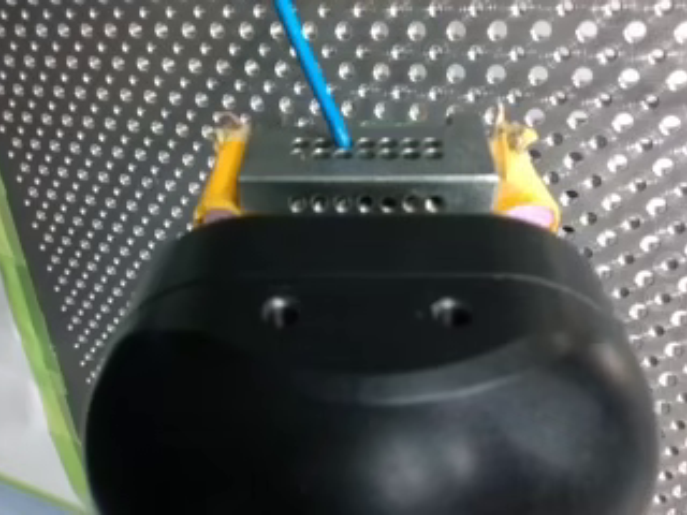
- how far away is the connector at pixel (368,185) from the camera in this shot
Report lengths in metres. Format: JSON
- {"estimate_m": 0.103}
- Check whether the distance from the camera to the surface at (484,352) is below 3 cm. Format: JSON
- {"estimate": false}
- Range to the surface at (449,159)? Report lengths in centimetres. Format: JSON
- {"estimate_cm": 10.7}
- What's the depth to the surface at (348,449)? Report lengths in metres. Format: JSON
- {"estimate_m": 0.061}
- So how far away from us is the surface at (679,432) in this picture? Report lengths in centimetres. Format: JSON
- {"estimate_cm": 35.2}
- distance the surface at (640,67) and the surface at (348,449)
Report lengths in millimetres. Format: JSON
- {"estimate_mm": 282}
